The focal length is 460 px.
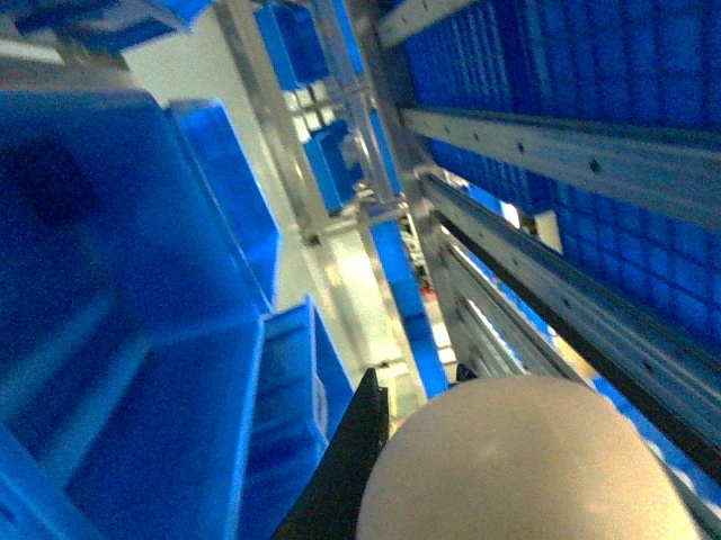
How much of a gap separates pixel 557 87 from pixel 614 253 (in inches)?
6.12

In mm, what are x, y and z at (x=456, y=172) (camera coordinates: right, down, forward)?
(146, -181, 767)

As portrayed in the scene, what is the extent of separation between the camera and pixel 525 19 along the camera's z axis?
40.7 cm

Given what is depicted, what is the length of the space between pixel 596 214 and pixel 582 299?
79mm

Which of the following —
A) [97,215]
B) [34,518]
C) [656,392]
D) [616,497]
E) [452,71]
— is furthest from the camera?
[452,71]

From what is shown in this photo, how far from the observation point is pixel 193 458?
40.9 centimetres

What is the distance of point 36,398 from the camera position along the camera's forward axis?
0.42 m

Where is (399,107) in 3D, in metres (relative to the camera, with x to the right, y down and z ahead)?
(0.056, -0.337, 0.884)

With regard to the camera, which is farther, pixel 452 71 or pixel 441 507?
pixel 452 71

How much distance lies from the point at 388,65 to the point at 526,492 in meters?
0.88

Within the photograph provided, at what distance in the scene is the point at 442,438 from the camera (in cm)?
8.3

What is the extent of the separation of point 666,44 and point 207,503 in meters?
0.45

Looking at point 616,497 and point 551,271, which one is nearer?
point 616,497

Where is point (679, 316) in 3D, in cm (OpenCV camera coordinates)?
(22.3, 2.7, 32.4)

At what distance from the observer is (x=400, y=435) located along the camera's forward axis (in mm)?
88

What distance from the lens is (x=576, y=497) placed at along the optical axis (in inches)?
2.75

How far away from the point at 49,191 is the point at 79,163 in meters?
0.04

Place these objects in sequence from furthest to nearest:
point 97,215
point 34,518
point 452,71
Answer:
point 452,71 → point 97,215 → point 34,518

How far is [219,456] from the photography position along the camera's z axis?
40.1 centimetres

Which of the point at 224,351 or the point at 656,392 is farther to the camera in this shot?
the point at 224,351

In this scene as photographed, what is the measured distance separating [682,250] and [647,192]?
0.204ft

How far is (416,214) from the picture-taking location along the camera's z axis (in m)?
1.01

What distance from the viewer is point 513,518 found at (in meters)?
0.07
